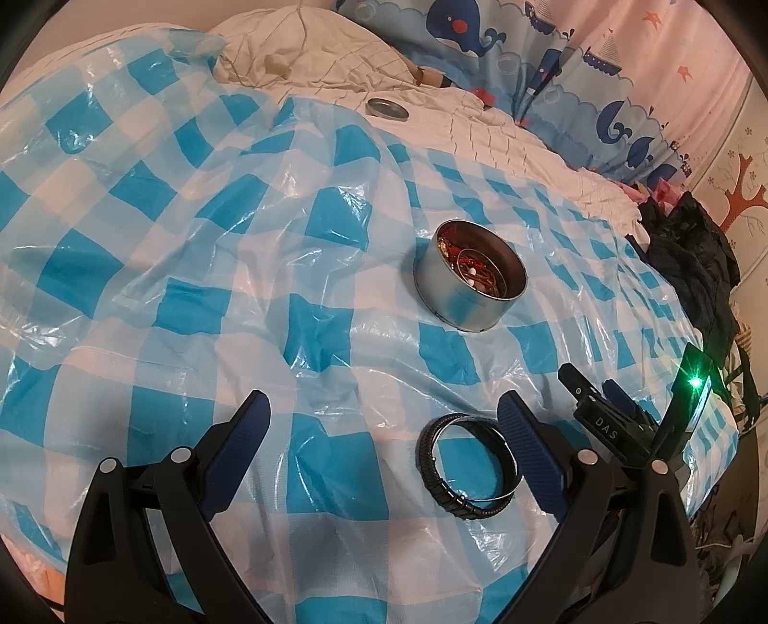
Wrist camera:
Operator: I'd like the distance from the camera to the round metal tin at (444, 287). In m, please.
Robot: 0.237 meters or so.
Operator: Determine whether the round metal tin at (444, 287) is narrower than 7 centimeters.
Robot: no
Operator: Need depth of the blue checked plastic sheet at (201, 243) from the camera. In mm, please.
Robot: Somewhere near 196 millimeters.
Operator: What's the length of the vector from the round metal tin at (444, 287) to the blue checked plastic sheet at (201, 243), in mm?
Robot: Just about 199 millimeters.
